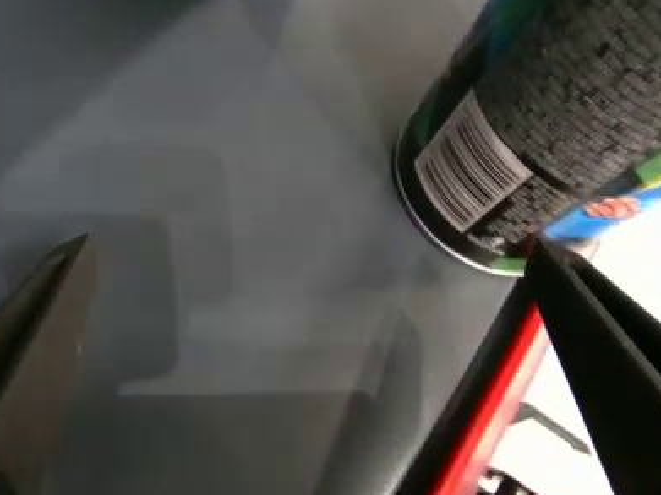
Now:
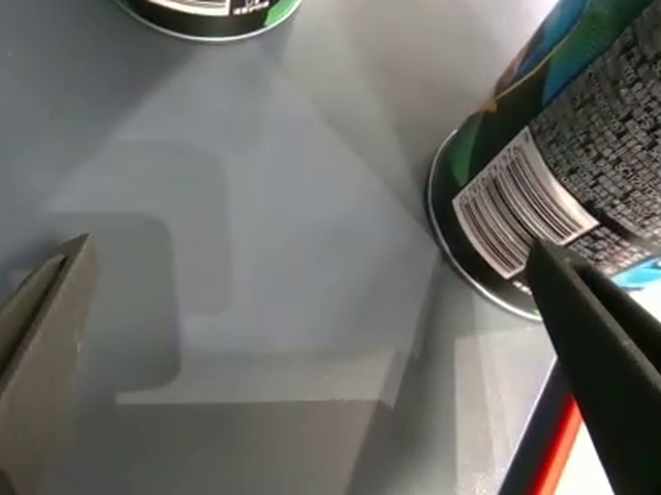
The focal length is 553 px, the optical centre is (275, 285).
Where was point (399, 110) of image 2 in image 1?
[374, 82]
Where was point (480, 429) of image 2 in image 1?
[428, 356]
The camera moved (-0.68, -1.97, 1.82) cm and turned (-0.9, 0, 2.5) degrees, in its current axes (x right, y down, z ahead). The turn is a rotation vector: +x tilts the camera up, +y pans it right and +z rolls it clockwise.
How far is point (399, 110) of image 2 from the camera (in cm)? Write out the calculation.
Match in image 1: (374, 82)
Lens distortion: small
Without the rotation = (374, 82) rotated by (0.9, 0, -2.5) degrees = (365, 68)
Disparity in y = 68 - 110 = -42 px
Pixels from centre = 68 - 285 = -217 px
Depth = (focal length * move down - pixels from centre * move ahead) / disparity = (553 * (-1.97) - (-217) * 1.82) / (-42) = (-1089.41 - (-394.94)) / (-42) = -694.47 / (-42) = 16.5 cm
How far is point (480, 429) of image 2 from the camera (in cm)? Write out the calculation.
Match in image 1: (428, 356)
Lens distortion: small
Without the rotation = (428, 356) rotated by (0.9, 0, -2.5) degrees = (430, 340)
Disparity in y = 340 - 429 = -89 px
Pixels from centre = 340 - 285 = 55 px
Depth = (focal length * move down - pixels from centre * move ahead) / disparity = (553 * (-1.97) - 55 * 1.82) / (-89) = (-1089.41 - 100.1) / (-89) = -1189.51 / (-89) = 13.4 cm
